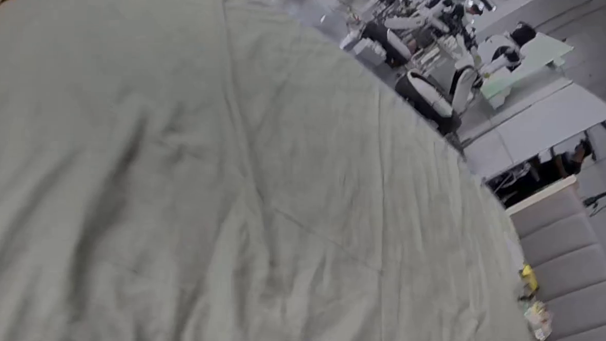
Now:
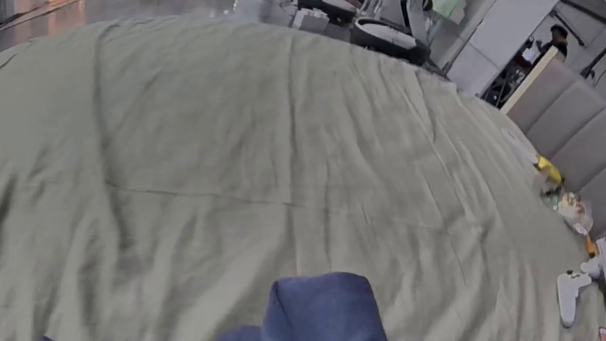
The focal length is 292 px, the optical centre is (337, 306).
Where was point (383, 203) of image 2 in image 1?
[429, 287]
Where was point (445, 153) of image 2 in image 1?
[466, 251]
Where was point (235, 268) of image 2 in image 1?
[348, 315]
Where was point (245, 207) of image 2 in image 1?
[355, 264]
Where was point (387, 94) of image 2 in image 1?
[438, 181]
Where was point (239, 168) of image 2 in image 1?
[351, 225]
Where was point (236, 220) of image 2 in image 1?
[350, 273]
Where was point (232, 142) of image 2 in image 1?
[346, 197]
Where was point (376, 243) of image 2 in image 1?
[422, 319]
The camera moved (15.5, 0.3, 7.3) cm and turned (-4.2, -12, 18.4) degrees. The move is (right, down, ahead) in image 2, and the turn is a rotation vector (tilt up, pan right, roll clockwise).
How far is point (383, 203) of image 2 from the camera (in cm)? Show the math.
Match in image 1: (429, 287)
Lens distortion: small
With the camera's turn undone = (429, 287) rotated by (4.2, 12, -18.4) degrees = (487, 221)
Disparity in x = 487 - 383 = 104 px
Pixels from centre = 487 - 337 = 150 px
Depth = (focal length * move right - pixels from centre * move ahead) / disparity = (292 * 15.5 - 150 * 7.3) / 104 = (4526 - 1095) / 104 = 3431 / 104 = 33.0 cm
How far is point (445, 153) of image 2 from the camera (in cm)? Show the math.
Match in image 1: (466, 251)
Lens distortion: too large to triangulate
Depth by eye ≈ 45.6 cm
